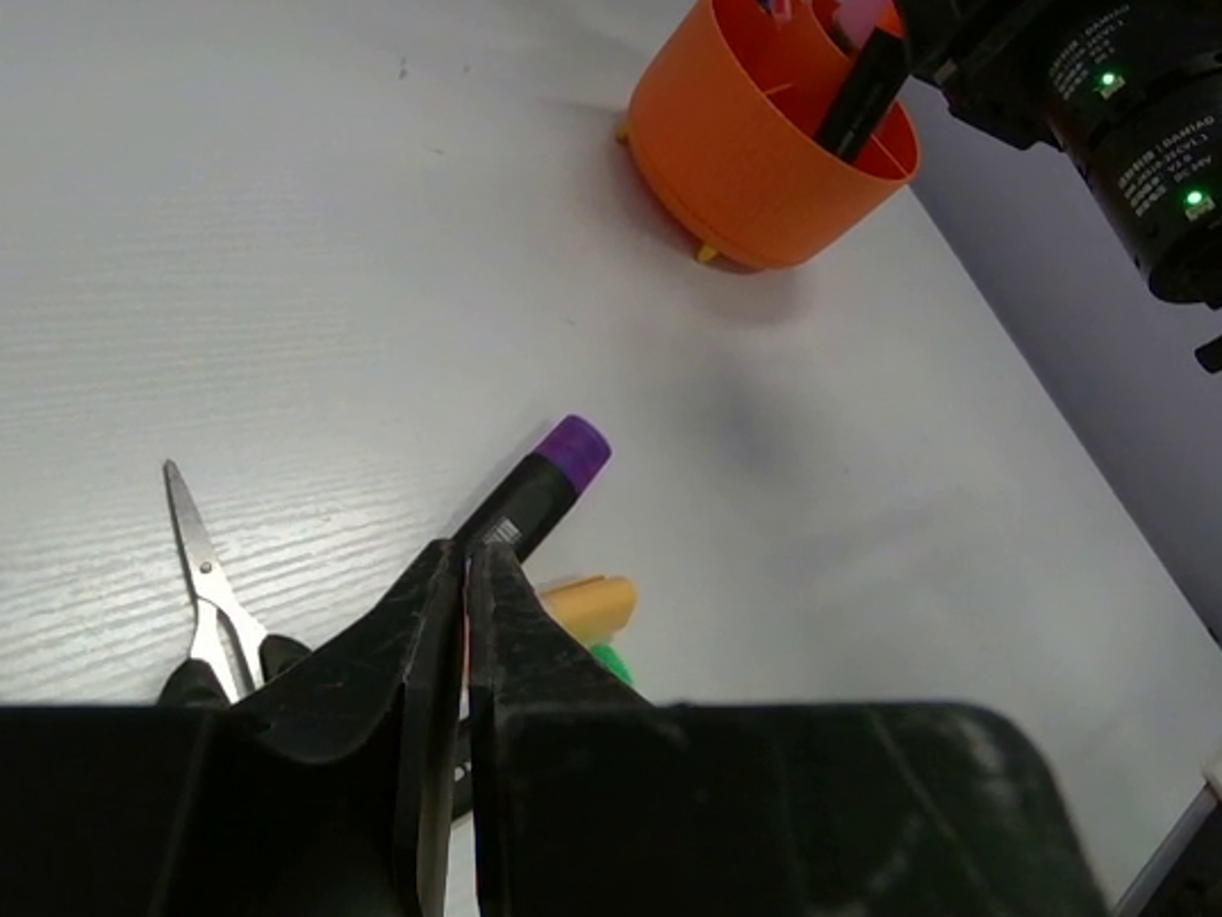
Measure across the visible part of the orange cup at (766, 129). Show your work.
Actual size ≈ 14.0 cm
Endpoints: (688, 13), (839, 236)
Apparent size = sqrt((839 - 688)^2 + (236 - 13)^2) = 269 px
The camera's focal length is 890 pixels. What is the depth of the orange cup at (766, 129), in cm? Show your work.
Depth = focal length * actual size / apparent size = 890 * 14.0 / 269 = 46.3 cm
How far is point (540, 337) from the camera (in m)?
0.406
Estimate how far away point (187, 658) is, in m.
0.260
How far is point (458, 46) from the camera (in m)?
0.487
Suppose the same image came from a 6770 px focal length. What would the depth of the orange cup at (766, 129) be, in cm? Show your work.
Depth = focal length * actual size / apparent size = 6770 * 14.0 / 269 = 352.3 cm
